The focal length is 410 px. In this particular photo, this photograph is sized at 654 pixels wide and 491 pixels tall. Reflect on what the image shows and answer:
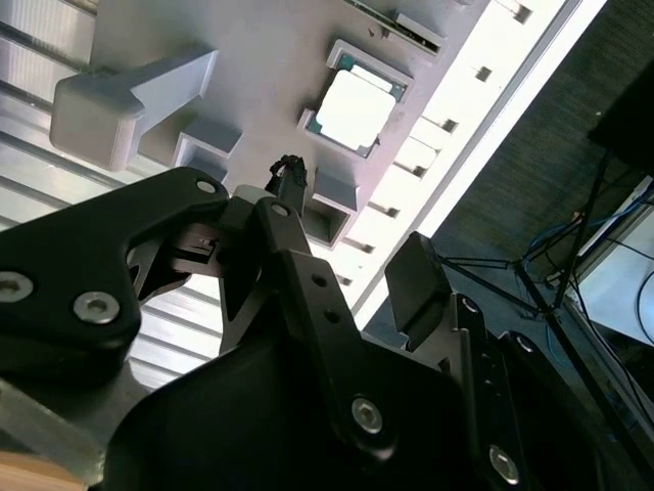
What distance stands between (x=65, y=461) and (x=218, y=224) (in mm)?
61

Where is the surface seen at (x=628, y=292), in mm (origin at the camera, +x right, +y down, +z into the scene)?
(935, 153, 1234)

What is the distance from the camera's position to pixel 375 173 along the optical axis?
12.10 inches

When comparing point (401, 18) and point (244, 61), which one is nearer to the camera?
point (401, 18)

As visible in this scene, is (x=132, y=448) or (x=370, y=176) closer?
(x=132, y=448)

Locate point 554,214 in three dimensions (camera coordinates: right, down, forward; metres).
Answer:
(0.719, -0.088, 1.264)

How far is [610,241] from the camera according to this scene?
115.6 cm

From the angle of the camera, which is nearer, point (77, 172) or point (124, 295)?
point (124, 295)

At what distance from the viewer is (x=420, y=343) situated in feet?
0.407

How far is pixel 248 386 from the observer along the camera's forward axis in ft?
0.226

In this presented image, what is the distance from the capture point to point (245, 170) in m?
0.309

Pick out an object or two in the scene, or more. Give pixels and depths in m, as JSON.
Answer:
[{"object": "cpu", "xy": [355, 105], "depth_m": 0.265}]

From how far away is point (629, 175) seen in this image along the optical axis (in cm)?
115.7

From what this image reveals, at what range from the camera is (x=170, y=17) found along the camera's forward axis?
0.840 feet

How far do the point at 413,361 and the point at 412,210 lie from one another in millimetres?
249

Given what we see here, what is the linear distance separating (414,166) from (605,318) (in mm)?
1325

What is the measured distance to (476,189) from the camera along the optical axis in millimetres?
1227

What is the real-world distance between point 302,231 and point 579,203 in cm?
138.0
